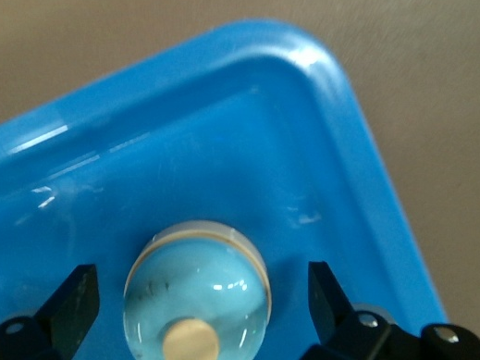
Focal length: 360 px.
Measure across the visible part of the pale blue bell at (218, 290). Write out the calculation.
Real size: about 5.9 cm
Edges: (124, 290), (270, 290)
Apparent size = 270 - 124 = 146 px
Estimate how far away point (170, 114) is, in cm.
15.5
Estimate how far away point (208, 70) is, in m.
0.133
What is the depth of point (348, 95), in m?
0.133
